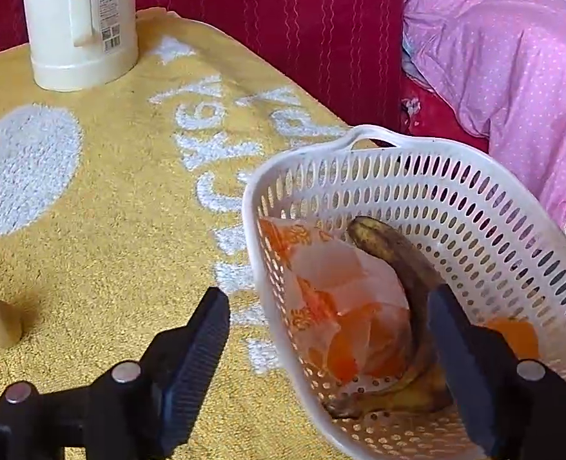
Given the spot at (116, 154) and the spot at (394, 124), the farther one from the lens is the spot at (394, 124).
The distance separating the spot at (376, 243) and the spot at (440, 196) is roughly 6.3 cm.
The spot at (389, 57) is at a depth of 104.9 cm.
